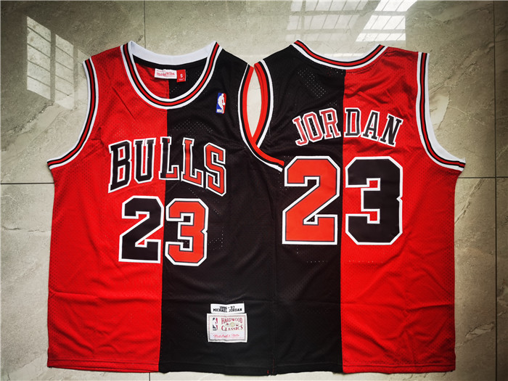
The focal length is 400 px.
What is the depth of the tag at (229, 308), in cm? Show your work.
Endpoints: (210, 308), (244, 308)
Real size ~ 7.9 cm
Size in the image = 244 - 210 = 34 px
Distance from the camera = focal length * real size / size in the image = 400 * 7.9 / 34 = 92.9 cm
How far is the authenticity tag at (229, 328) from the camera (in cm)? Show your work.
Endpoints: (206, 328), (247, 328)
Real size ~ 9.3 cm
Size in the image = 247 - 206 = 41 px
Distance from the camera = focal length * real size / size in the image = 400 * 9.3 / 41 = 90.7 cm
